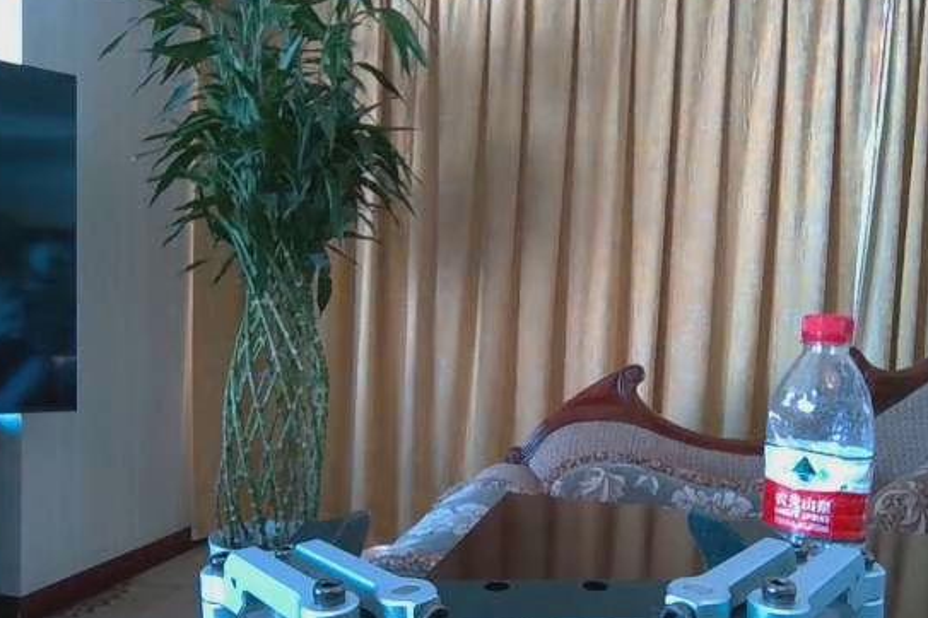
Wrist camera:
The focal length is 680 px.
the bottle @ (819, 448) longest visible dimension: 0.15 meters
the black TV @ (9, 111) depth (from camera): 1.79 meters
